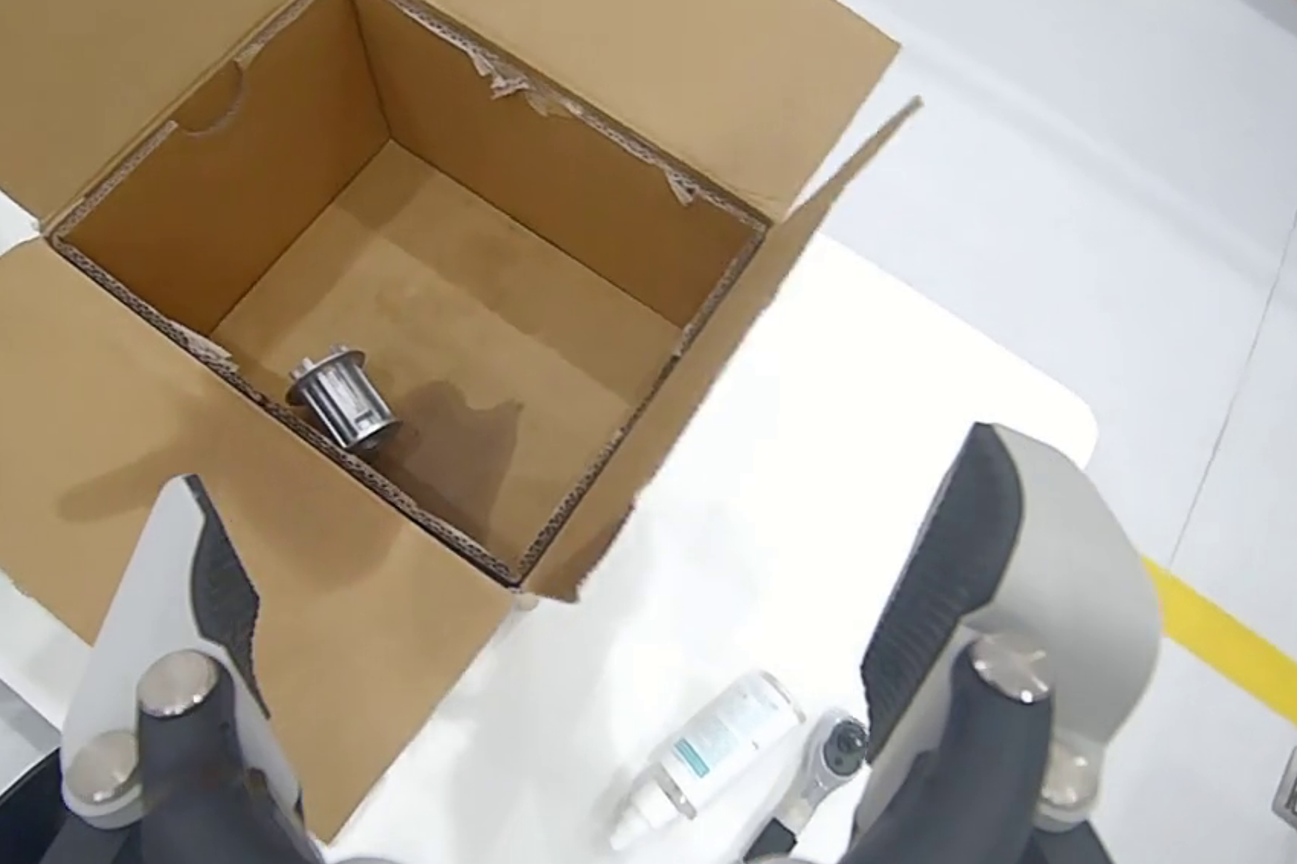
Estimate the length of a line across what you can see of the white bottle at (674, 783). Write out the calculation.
Real size ≈ 13.3 cm
Endpoints: (609, 838), (784, 690)
Size in the image = sqrt((784 - 609)^2 + (838 - 690)^2) = 229 px
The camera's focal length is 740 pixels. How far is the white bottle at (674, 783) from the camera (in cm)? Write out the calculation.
Distance = focal length * real size / size in the image = 740 * 13.3 / 229 = 43.0 cm
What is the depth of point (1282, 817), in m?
1.12
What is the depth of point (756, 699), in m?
0.45
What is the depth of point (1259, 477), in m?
1.28
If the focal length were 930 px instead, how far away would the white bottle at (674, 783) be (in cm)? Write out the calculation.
Distance = focal length * real size / size in the image = 930 * 13.3 / 229 = 54.0 cm
